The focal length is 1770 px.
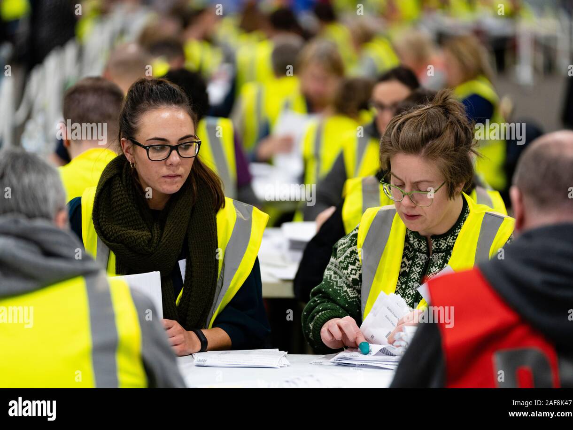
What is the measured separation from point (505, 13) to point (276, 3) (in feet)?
15.4

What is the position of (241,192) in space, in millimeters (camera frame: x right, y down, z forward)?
(-285, -140, 11235)

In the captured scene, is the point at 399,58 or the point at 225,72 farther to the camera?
the point at 225,72

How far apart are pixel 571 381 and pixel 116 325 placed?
42.7 inches

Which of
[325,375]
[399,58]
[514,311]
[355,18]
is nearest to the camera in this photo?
[514,311]

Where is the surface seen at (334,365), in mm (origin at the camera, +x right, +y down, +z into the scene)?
(162, 507, 5957)

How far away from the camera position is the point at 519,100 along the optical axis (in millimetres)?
29398

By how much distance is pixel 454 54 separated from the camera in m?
14.2

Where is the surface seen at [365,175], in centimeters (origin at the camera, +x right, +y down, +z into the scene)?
(44, -22, 980)

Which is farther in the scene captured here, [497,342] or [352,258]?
[352,258]

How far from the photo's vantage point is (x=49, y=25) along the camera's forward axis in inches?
847

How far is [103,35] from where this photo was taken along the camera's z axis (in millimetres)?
24240

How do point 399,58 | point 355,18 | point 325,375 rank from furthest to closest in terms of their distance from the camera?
point 355,18
point 399,58
point 325,375

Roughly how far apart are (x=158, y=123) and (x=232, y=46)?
20307 millimetres

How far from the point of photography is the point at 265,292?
8.50 metres

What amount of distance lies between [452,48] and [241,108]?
10.9 feet

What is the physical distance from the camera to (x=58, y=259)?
416cm

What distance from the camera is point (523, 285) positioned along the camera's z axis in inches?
157

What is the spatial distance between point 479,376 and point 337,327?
2.00 meters

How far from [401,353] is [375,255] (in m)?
0.68

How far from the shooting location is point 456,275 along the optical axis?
4.22 m

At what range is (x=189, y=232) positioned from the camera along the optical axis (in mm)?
6399
